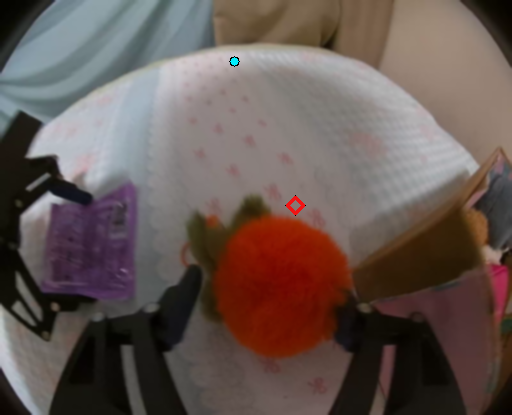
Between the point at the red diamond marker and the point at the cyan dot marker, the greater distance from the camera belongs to the point at the cyan dot marker.
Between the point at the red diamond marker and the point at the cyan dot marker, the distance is 12.8 in.
